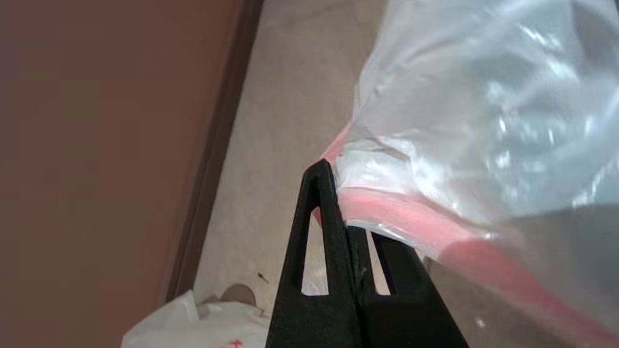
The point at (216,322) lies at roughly 13.3 in from the camera.
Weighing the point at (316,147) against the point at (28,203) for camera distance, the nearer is the point at (28,203).
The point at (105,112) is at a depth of 16.8 in.
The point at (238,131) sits 22.1 in from the camera.
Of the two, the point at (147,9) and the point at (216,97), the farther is the point at (216,97).
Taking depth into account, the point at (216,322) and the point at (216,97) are 12.9 in apart.
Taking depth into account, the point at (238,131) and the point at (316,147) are 6.0 in apart.
